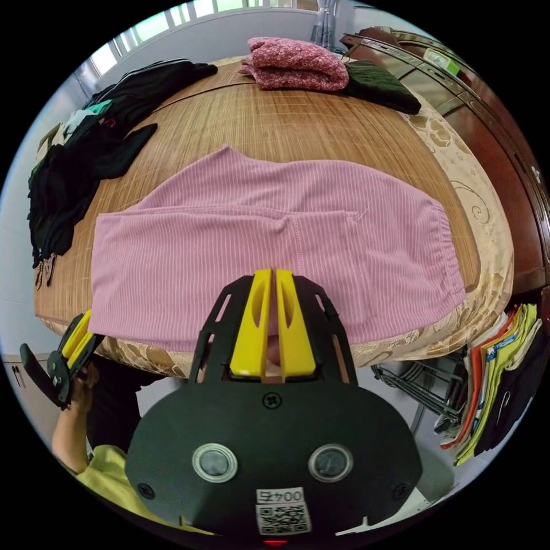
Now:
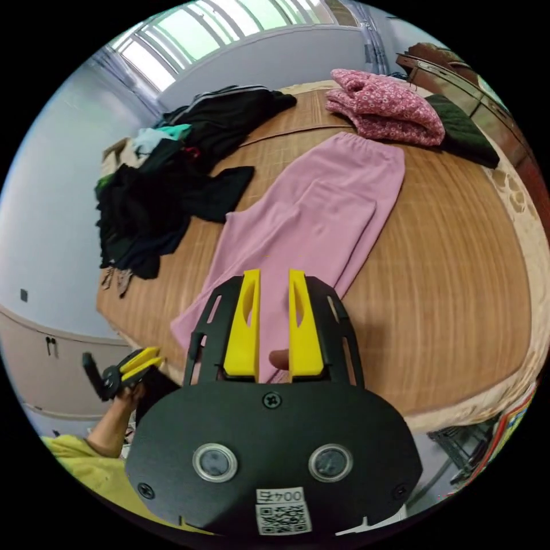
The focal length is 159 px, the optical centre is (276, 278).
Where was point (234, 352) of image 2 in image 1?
moved
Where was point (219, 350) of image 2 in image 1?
on the gripper
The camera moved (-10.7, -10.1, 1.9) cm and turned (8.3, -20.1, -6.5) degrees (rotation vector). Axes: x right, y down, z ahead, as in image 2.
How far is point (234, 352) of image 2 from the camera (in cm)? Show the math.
Match in image 1: it moved, so can't triangulate
Depth by eye: about 6.5 cm
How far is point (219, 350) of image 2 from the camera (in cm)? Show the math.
Match in image 1: it moves with the camera, so can't triangulate
Depth by eye: about 6.5 cm
